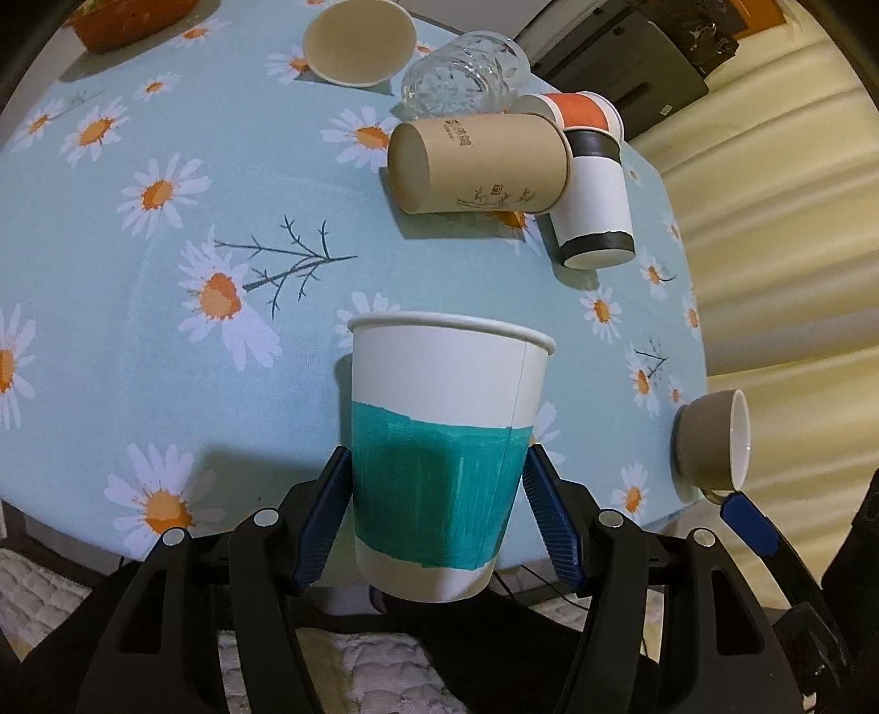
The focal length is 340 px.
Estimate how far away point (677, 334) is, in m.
0.312
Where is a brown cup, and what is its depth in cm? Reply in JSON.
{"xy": [712, 430], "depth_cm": 22.6}
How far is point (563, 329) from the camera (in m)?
0.218
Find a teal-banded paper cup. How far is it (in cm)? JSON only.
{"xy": [444, 390], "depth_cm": 8.8}
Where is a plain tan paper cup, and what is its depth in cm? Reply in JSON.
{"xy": [483, 162], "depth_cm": 14.1}
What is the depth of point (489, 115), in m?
0.147
